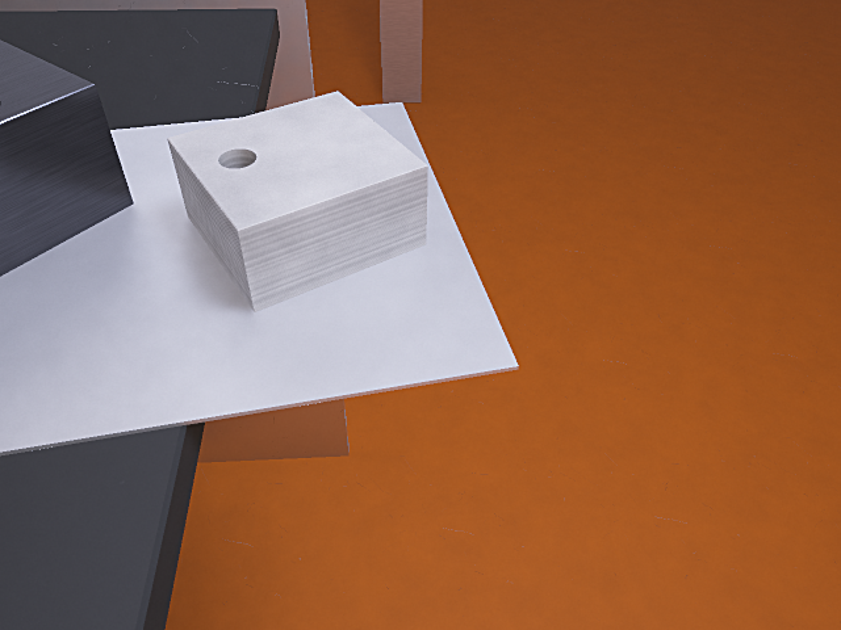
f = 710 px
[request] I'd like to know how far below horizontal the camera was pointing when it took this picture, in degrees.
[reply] roughly 44 deg
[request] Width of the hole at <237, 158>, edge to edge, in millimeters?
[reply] roughly 19 millimetres
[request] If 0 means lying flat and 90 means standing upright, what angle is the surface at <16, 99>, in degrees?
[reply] roughly 0 deg
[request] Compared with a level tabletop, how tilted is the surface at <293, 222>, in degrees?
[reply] roughly 90 deg
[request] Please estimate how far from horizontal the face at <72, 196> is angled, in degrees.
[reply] roughly 90 deg
